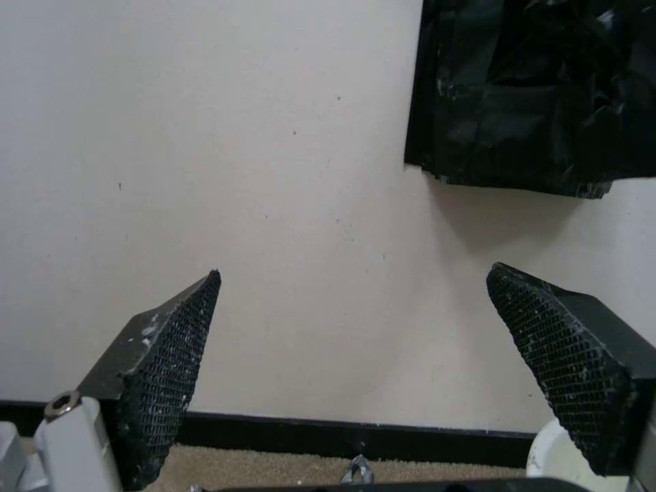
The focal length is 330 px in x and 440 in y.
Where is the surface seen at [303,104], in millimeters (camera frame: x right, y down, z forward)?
(-35, -154, 473)

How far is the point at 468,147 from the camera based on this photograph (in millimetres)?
434

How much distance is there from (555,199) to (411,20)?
29.8cm

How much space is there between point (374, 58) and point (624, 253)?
45.4 centimetres

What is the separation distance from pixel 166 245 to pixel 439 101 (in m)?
0.433

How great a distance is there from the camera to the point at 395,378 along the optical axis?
1.895ft

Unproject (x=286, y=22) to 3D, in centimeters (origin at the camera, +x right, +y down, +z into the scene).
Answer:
(-5.7, -22.9, 44.9)

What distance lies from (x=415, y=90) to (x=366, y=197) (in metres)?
0.130

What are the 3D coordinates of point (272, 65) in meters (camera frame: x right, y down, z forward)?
(-0.077, -0.191, 0.461)

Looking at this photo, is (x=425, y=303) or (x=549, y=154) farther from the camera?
(x=425, y=303)

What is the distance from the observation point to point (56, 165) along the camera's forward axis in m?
0.491

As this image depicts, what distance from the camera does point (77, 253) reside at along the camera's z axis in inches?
20.57

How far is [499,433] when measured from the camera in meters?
0.602

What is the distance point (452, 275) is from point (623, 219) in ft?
0.870

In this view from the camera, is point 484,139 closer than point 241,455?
Yes

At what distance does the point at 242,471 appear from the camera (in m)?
0.575

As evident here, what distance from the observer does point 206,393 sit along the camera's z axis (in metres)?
0.581

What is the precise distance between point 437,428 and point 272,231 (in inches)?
15.54

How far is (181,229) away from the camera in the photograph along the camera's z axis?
51.4 centimetres

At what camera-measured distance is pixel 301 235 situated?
1.697 ft
